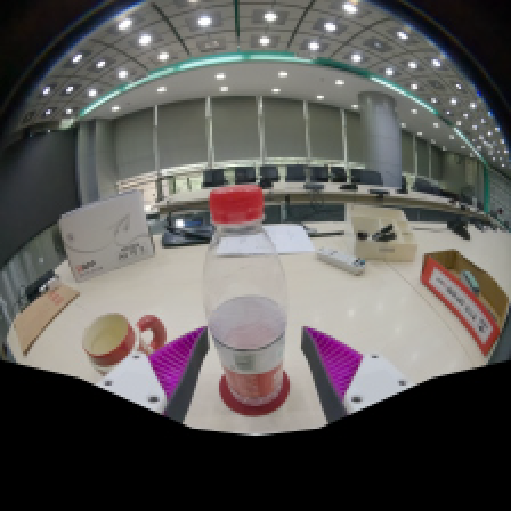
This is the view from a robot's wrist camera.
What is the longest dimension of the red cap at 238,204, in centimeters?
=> 3 cm
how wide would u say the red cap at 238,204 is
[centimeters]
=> 2 cm
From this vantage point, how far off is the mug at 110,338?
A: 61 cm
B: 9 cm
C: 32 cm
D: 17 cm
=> D
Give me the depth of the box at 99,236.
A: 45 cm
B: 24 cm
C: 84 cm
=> A
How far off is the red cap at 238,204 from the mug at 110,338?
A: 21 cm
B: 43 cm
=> A
